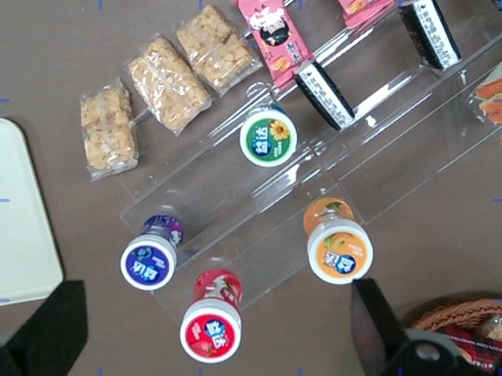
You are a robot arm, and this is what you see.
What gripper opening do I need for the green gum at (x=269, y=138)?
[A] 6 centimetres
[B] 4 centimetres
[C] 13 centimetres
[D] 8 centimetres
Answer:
A
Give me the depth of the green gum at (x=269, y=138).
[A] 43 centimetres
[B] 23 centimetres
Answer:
A
